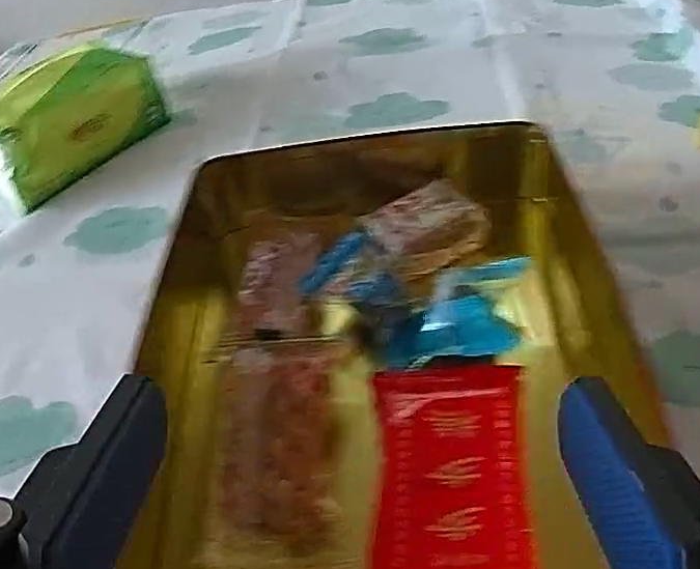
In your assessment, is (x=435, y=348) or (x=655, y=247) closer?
(x=435, y=348)

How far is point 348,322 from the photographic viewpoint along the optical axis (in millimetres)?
269

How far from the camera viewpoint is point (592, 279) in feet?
0.798

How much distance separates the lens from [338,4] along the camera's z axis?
22.61 inches

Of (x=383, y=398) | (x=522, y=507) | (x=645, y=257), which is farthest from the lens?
(x=645, y=257)

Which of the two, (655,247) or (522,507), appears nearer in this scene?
(522,507)

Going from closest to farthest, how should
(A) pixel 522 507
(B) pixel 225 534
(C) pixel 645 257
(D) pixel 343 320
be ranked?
1. (A) pixel 522 507
2. (B) pixel 225 534
3. (D) pixel 343 320
4. (C) pixel 645 257

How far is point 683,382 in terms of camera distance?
0.781 ft

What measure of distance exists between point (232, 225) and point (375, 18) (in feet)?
1.002

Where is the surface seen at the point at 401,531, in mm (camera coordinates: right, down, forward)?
(17, 82, 200)

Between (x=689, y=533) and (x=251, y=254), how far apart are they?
25.2cm

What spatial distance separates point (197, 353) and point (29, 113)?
0.772 feet

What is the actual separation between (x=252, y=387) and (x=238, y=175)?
0.124m

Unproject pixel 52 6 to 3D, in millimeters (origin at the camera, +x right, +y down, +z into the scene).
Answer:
(-707, -634, 1276)

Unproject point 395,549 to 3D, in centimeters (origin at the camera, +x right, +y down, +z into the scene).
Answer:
(1.4, 8.7, 19.6)

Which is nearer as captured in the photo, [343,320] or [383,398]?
[383,398]

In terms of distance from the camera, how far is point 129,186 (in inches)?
15.73

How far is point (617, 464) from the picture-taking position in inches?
3.59

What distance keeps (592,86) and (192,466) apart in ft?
1.160

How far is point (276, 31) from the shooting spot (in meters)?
0.546

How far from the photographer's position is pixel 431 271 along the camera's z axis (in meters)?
0.293

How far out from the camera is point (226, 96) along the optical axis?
46.5 centimetres

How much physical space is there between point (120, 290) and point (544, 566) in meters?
0.248
